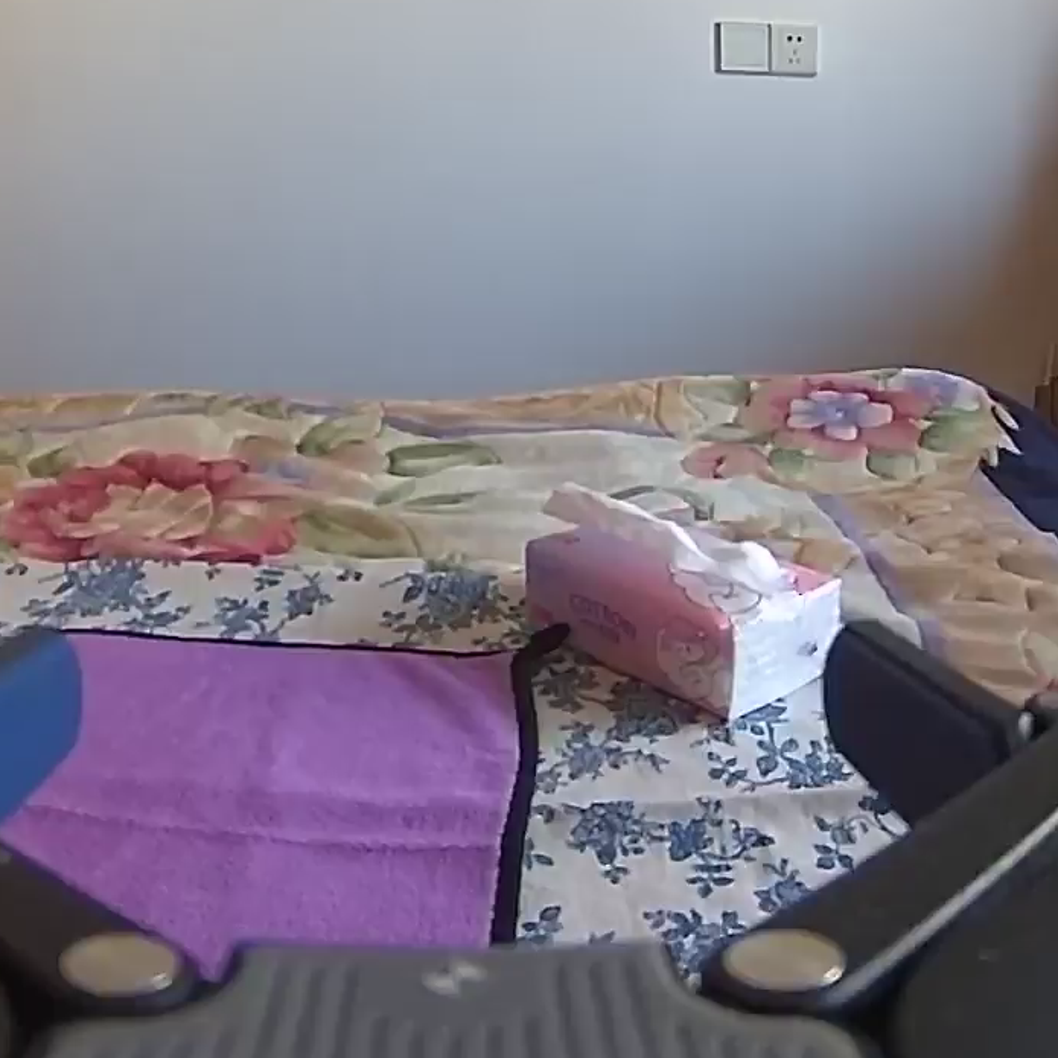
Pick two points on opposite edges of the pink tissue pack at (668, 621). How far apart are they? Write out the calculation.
True size ≈ 8.5 cm
Opposite edges: (644, 683), (705, 533)
Size in the image = sqrt((705 - 644)^2 + (683 - 533)^2) = 162 px
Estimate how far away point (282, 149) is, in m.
1.86
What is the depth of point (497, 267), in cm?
188.9
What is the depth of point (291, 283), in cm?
191.2
